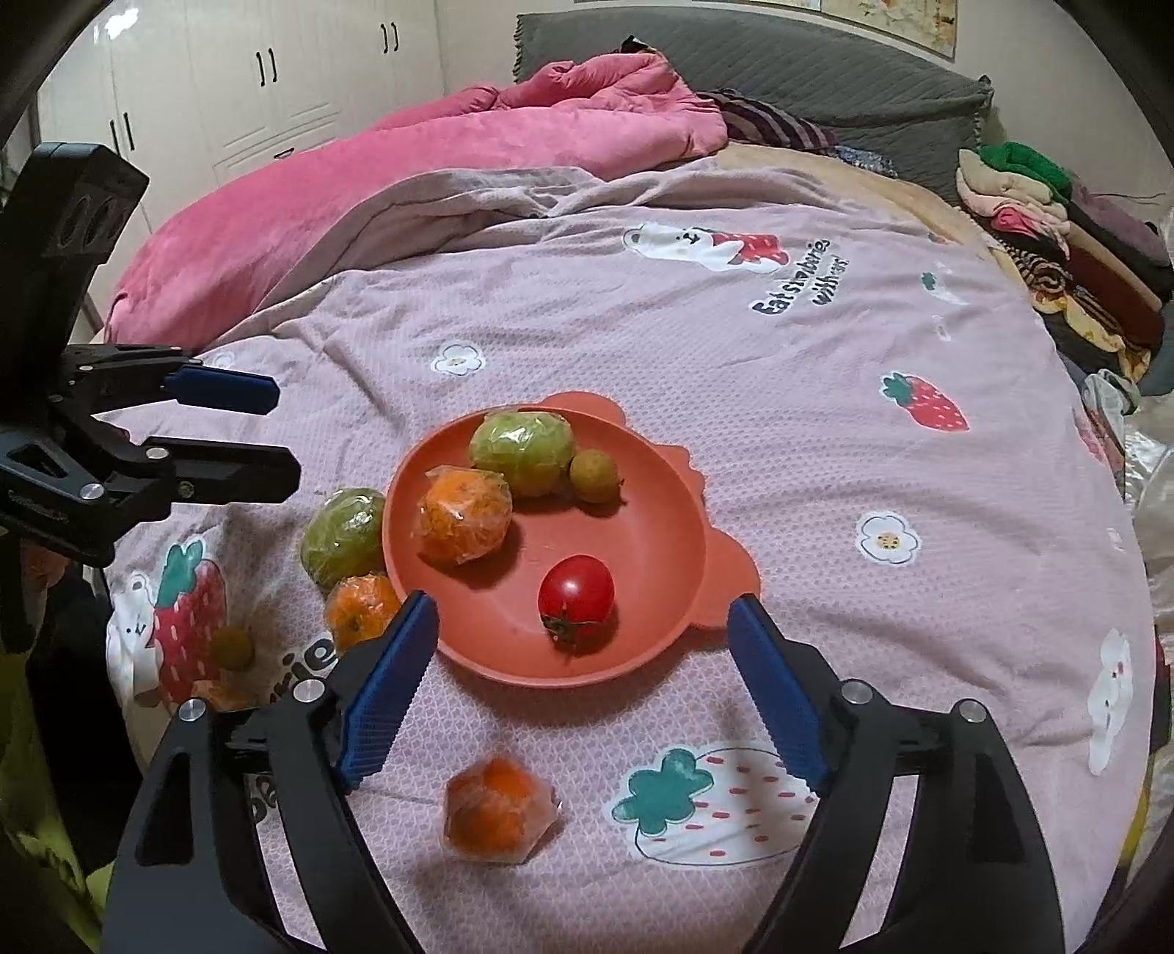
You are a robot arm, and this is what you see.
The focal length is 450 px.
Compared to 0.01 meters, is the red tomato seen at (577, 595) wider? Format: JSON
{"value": true}
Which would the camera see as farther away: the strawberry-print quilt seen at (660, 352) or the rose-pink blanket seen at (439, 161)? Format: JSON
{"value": "rose-pink blanket"}
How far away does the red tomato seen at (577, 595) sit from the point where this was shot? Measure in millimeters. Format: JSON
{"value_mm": 156}
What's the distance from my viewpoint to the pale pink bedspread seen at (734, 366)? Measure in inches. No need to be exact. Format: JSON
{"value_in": 11}
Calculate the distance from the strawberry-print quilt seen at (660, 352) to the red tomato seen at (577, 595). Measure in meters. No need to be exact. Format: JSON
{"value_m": 0.18}
